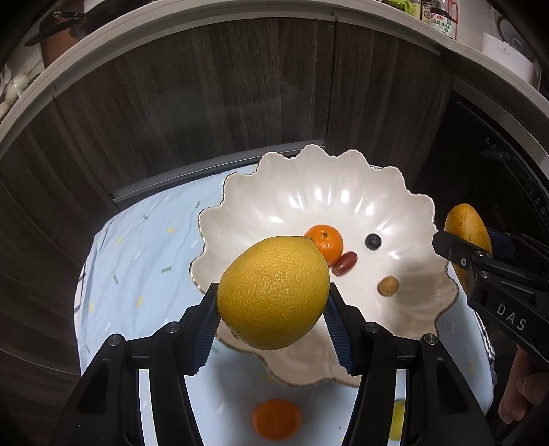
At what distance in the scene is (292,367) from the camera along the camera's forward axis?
0.140m

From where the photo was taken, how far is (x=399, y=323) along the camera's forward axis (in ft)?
0.584

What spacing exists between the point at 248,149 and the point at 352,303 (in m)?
0.399

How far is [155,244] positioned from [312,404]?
0.284 metres

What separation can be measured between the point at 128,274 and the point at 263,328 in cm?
25.6

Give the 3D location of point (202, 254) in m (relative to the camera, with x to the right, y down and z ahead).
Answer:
(-0.067, 0.021, 0.195)

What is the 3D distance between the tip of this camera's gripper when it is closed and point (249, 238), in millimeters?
129

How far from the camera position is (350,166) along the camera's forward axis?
0.268 metres

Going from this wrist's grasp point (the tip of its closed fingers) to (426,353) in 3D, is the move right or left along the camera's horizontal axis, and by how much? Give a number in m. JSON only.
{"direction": "right", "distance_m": 0.058}

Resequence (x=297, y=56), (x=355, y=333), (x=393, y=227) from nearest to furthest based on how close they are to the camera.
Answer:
1. (x=355, y=333)
2. (x=393, y=227)
3. (x=297, y=56)

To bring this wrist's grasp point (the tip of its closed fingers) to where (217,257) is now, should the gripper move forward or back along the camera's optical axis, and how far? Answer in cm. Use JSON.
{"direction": "forward", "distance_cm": 8.0}

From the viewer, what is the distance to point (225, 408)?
0.156 m

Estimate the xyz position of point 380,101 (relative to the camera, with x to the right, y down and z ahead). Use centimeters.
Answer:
(27.7, -33.8, 41.1)

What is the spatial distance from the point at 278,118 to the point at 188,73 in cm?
21.8

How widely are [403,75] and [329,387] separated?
2.132ft

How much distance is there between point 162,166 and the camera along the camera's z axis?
0.430 metres

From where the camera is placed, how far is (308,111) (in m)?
0.415

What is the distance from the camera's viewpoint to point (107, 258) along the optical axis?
25.6 cm

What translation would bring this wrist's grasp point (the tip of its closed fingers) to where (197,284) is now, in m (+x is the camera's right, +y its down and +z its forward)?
(-0.065, 0.010, 0.041)

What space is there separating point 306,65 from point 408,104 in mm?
333

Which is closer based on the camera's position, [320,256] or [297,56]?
[320,256]

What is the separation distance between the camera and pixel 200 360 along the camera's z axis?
0.070 metres

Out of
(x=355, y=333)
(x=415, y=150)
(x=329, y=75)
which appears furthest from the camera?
(x=415, y=150)

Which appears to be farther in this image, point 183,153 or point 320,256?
point 183,153

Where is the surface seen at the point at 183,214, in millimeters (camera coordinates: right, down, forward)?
(-134, -28, 300)

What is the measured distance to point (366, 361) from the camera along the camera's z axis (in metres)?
0.060

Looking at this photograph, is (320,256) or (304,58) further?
(304,58)
